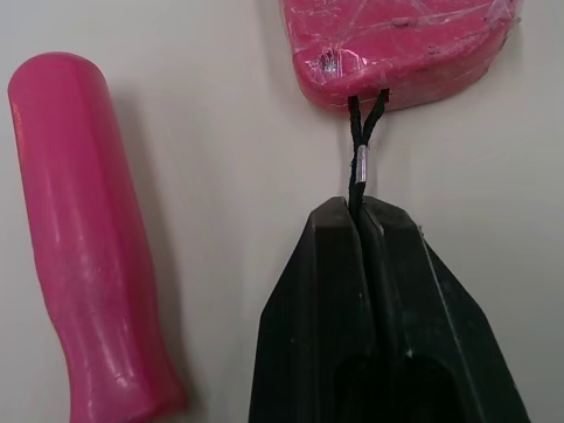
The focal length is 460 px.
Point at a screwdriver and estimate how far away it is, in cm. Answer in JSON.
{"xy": [90, 243], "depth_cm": 8.9}
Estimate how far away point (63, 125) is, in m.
0.099
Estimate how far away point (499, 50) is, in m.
0.111
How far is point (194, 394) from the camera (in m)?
0.094
